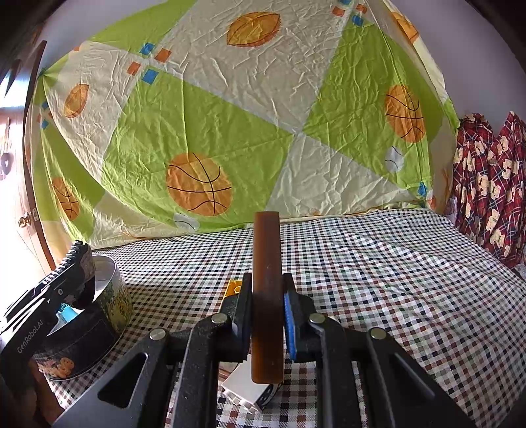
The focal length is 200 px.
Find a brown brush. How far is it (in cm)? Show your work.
Pixel: (267, 285)
Edge pixels: (252, 297), (283, 297)
Span in the image = 283 - 252 = 31 px
Actual span: about 1.5 cm
Depth = focal length * actual span / span in the image = 200 * 1.5 / 31 = 9.7 cm
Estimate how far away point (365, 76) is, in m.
0.345
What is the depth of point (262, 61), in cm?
34.0
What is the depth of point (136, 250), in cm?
47.3
